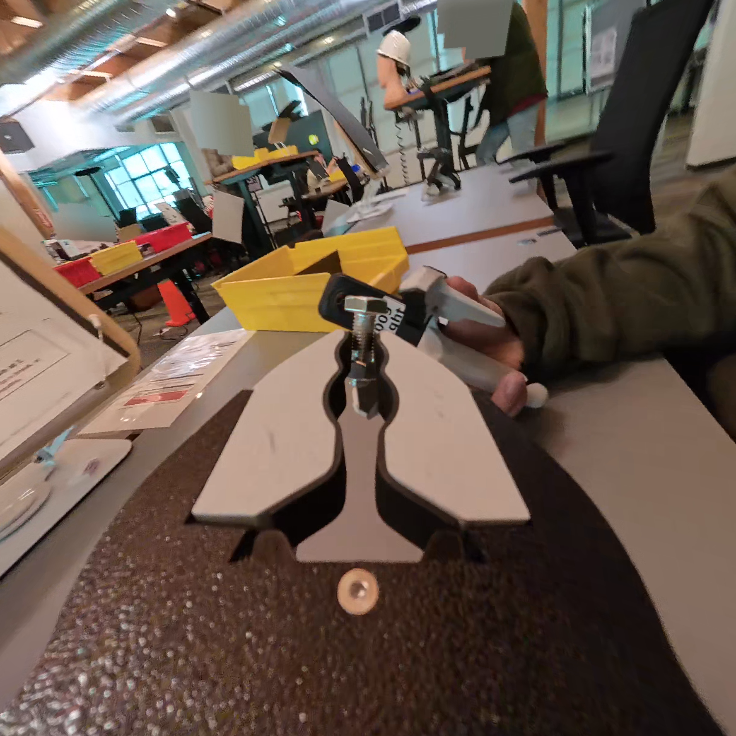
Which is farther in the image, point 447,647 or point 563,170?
point 563,170

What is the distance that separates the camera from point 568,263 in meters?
0.315

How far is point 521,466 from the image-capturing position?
74mm

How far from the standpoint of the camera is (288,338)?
569mm

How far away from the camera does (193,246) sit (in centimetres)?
211.1

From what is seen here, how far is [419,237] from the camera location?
2.763 ft

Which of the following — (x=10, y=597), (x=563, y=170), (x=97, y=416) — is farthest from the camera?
(x=563, y=170)

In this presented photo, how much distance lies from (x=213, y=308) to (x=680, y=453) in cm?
391.4

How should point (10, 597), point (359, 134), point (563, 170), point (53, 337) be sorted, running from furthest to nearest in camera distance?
point (359, 134), point (563, 170), point (53, 337), point (10, 597)

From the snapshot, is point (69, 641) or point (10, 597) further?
point (10, 597)

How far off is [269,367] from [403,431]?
442 millimetres

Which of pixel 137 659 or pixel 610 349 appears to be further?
pixel 610 349

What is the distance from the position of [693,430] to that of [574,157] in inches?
35.49

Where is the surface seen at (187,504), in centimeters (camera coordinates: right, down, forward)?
(-3.5, 2.6, 6.4)

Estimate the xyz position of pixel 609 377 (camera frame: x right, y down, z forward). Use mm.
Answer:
(214, 7, 303)

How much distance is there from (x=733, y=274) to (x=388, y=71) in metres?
2.991

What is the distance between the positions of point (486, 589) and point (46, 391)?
404 mm

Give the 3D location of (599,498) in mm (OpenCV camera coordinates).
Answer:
(147, 83, 219)

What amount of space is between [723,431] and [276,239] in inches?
38.52

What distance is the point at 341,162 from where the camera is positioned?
427.6 cm

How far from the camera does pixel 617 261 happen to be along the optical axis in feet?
1.007

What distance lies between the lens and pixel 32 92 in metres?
3.817

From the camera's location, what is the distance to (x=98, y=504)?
34.2 cm
